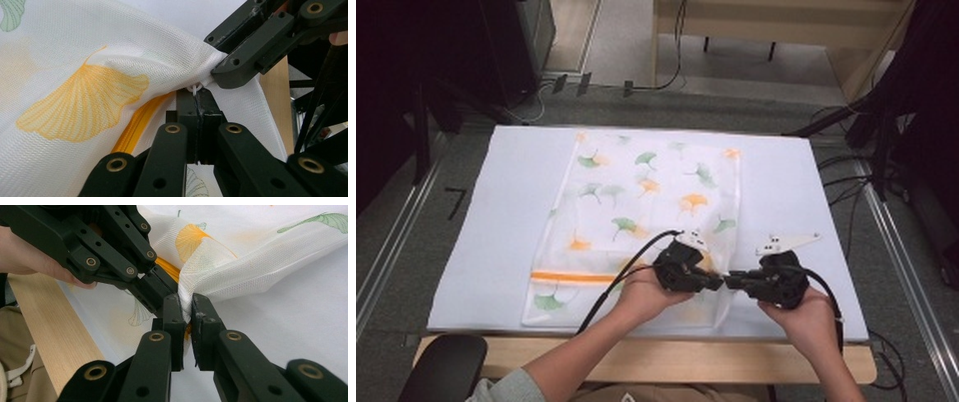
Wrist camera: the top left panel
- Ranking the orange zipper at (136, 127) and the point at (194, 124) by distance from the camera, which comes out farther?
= orange zipper at (136, 127)
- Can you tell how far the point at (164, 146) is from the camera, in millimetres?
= 67
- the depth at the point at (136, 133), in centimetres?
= 11.5
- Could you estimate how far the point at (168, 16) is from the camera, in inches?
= 7.9
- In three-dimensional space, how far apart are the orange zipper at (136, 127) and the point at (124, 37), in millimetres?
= 67
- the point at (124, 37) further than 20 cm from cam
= No
